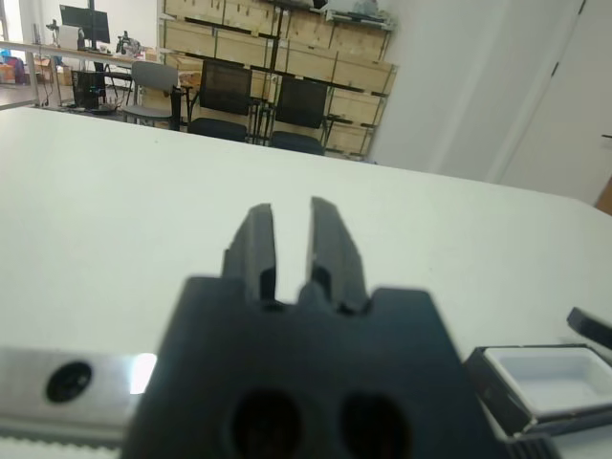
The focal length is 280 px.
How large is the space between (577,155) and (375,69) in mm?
1859

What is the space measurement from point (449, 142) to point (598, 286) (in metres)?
2.840

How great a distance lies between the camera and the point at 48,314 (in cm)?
16.9

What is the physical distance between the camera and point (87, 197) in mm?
300

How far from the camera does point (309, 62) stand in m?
2.799

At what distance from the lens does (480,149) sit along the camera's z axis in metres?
2.601

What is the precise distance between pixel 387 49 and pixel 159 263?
3.569 meters

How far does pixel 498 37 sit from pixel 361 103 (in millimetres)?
1228

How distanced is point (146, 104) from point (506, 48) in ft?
10.131

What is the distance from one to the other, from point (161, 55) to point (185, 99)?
0.691 metres

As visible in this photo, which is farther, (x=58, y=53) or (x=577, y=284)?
(x=58, y=53)

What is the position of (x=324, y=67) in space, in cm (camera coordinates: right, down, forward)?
(35.4, -163.8, 282.3)

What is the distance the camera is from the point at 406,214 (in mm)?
424

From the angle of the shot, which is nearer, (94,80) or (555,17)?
(555,17)

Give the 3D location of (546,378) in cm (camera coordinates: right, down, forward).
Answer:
(17.0, 9.8, 18.1)

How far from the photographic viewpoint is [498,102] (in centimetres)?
243.8

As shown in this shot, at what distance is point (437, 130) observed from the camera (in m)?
2.782

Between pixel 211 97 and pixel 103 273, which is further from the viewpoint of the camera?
pixel 211 97

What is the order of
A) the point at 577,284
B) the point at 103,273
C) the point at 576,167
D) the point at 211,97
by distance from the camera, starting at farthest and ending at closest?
the point at 211,97 → the point at 576,167 → the point at 577,284 → the point at 103,273

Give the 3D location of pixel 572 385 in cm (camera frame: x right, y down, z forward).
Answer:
(18.9, 10.4, 18.0)

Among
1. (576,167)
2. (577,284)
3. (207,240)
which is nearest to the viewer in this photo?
(207,240)

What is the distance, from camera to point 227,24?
2751 millimetres

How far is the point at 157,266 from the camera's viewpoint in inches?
8.85
